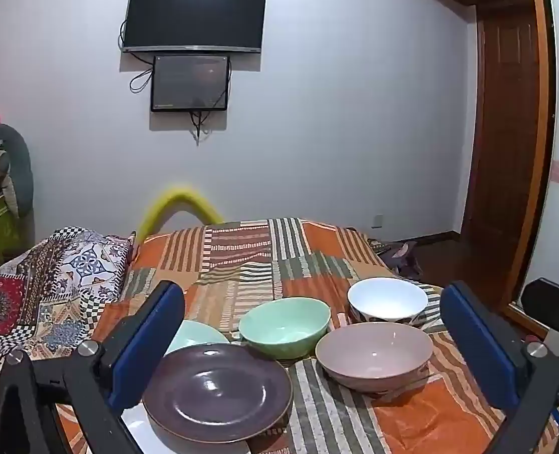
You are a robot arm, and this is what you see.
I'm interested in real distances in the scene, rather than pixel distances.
- range the spot at (474, 172) to the spot at (420, 424): 2.3m
- spatial distance the spot at (112, 129) to the spot at (390, 189): 1.8m
- which nearer the spot at (59, 235) vs the spot at (420, 424): The spot at (420, 424)
